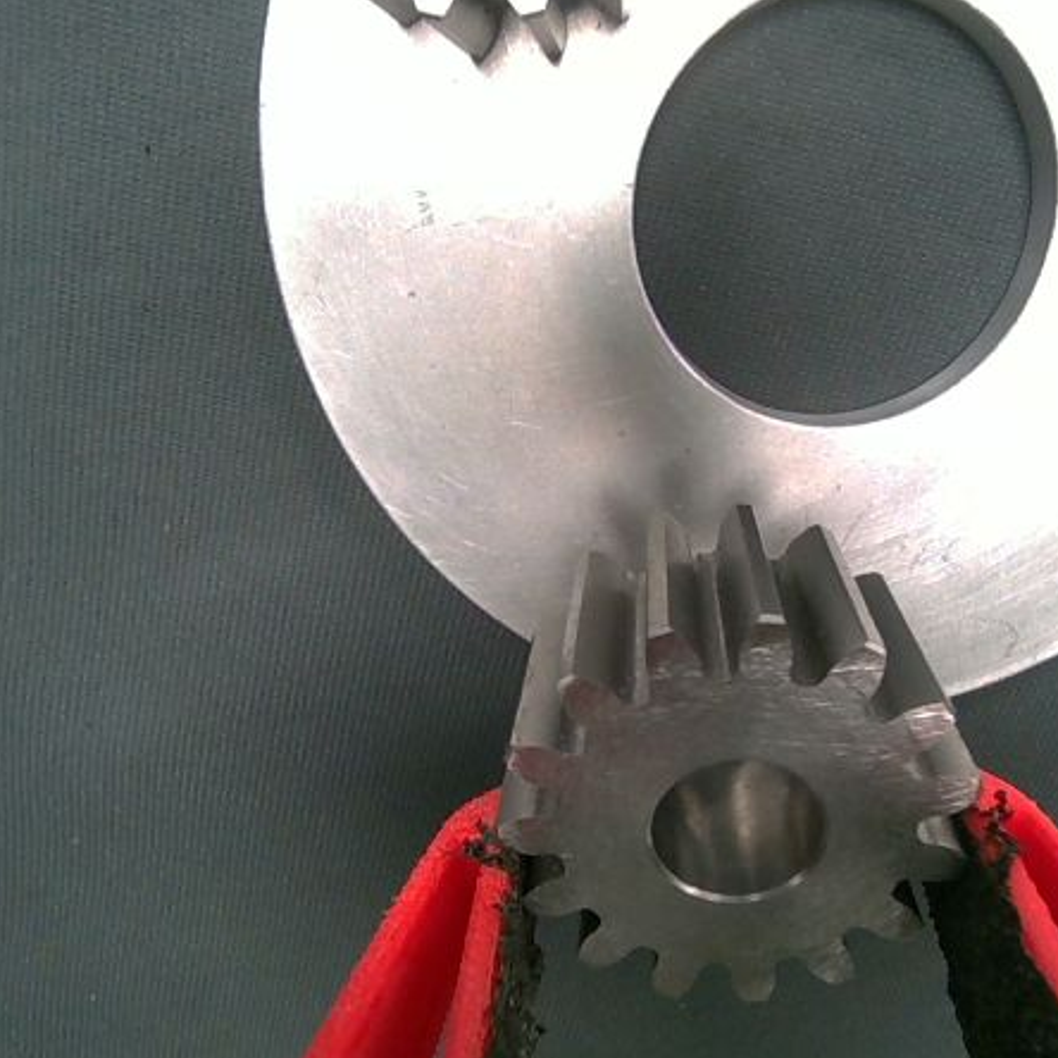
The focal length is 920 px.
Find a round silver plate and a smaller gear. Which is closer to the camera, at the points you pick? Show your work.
Round silver plate: at (492, 442), depth ≈ 11.6 cm
Smaller gear: at (737, 789), depth ≈ 8.5 cm
Comparison: 8.5 < 11.6
Closer: smaller gear
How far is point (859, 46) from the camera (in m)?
0.11
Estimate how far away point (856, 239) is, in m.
0.11
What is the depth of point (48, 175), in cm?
11.0
